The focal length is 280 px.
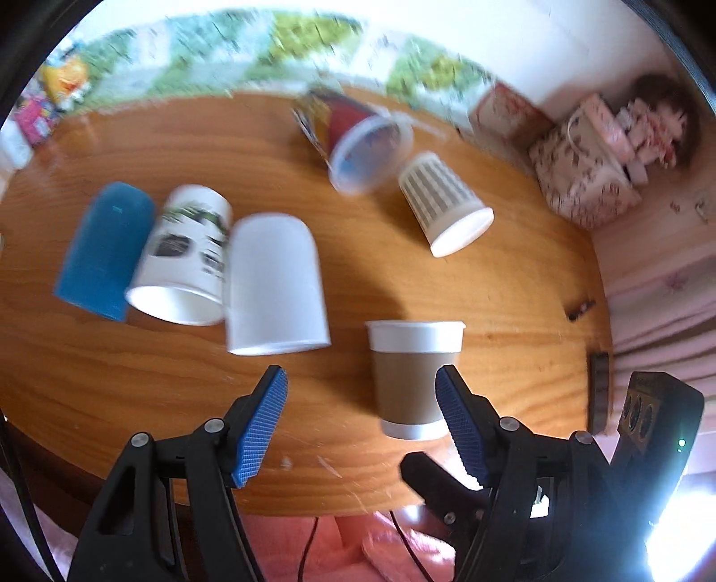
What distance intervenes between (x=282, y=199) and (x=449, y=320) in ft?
0.639

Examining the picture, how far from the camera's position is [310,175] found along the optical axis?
0.250m

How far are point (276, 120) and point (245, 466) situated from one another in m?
0.324

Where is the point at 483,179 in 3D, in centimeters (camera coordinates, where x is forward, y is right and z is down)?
(33.5, 17.7, -17.0)

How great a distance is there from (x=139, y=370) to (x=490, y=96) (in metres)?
0.579

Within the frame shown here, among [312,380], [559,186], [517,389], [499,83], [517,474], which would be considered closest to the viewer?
[517,474]

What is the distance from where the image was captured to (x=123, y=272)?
0.472 feet

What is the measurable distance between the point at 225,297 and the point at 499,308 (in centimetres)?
27.2

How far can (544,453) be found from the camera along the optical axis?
5.8 centimetres

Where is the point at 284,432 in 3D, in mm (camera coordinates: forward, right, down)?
(189, -57, 102)

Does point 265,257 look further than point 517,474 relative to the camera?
Yes

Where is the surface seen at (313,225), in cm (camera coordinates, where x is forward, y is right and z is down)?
(23.8, -4.0, -6.6)

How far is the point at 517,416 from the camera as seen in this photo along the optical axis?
258 mm

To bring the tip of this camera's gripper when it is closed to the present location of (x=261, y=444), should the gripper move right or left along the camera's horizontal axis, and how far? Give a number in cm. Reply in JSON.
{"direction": "left", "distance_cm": 3.4}

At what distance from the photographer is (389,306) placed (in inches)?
9.51

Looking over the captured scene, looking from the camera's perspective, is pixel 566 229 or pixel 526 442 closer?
pixel 526 442

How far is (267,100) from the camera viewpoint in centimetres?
26.1

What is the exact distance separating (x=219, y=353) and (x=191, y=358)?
2.5cm

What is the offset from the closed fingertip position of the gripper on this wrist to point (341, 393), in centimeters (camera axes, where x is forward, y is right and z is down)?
(8.0, -1.4, 4.0)

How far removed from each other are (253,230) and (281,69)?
311mm

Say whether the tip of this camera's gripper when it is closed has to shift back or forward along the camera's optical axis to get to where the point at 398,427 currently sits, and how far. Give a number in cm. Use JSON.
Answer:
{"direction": "forward", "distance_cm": 4.4}

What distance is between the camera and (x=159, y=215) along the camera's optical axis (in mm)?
196

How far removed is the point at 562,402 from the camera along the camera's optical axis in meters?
0.290

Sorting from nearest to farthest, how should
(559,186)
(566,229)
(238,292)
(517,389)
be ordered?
1. (238,292)
2. (517,389)
3. (559,186)
4. (566,229)

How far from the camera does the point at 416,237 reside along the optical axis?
268mm

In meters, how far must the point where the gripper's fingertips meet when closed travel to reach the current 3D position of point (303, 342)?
0.044

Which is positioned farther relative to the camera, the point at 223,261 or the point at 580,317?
the point at 580,317
